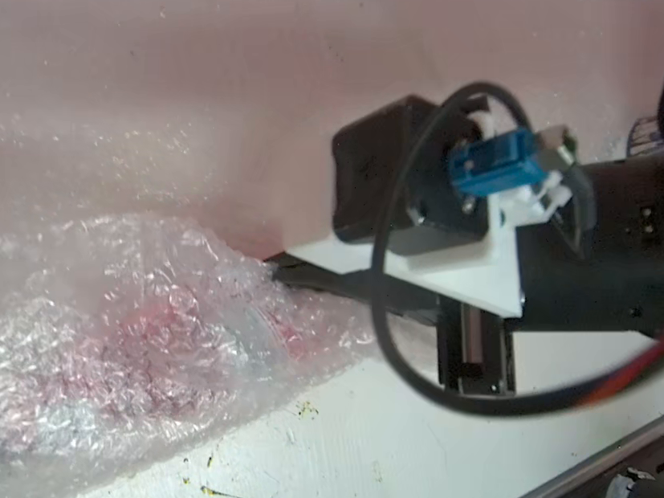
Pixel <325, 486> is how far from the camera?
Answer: The camera is 34.3 cm from pixel <325, 486>.
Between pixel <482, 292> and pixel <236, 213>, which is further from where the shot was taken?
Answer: Pixel <236, 213>, it's more distant.
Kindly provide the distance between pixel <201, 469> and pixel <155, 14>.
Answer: Around 23.9 cm.
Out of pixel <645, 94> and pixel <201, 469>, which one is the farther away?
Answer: Pixel <645, 94> sits farther back.
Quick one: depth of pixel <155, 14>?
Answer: 29.1 cm from the camera.
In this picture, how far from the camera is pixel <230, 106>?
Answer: Depth: 31.8 cm.
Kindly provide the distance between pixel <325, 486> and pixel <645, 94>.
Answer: Roughly 46.6 cm.
